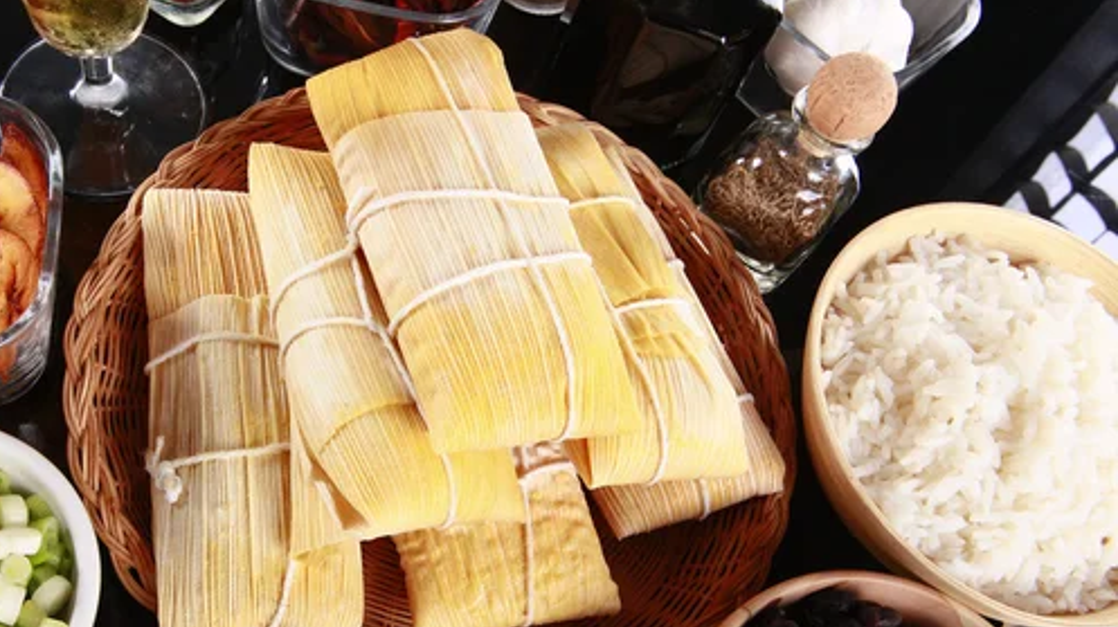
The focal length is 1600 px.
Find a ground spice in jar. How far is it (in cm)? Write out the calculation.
Position in the image: (772, 201)
Edges: (707, 192), (831, 212)
Apparent span = sqrt((831 - 707)**2 + (212 - 192)**2) = 126 px
Actual span ~ 5.2 cm
Depth = focal length * actual span / apparent span = 1600 * 5.2 / 126 = 66.0 cm
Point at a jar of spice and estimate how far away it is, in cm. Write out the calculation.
Position in the image: (799, 167)
Edges: (738, 255), (878, 59)
Apparent span = sqrt((878 - 738)**2 + (255 - 59)**2) = 241 px
Actual span ~ 9.9 cm
Depth = focal length * actual span / apparent span = 1600 * 9.9 / 241 = 65.7 cm
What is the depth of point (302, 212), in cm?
60.7
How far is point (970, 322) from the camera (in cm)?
65.1
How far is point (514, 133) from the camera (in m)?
0.611
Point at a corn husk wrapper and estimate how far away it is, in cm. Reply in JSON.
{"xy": [228, 439], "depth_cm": 59.6}
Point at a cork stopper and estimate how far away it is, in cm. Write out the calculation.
Position in the image: (851, 97)
Edges: (815, 129), (887, 68)
Apparent span = sqrt((887 - 815)**2 + (129 - 68)**2) = 94 px
Actual span ~ 3.5 cm
Depth = focal length * actual span / apparent span = 1600 * 3.5 / 94 = 59.6 cm
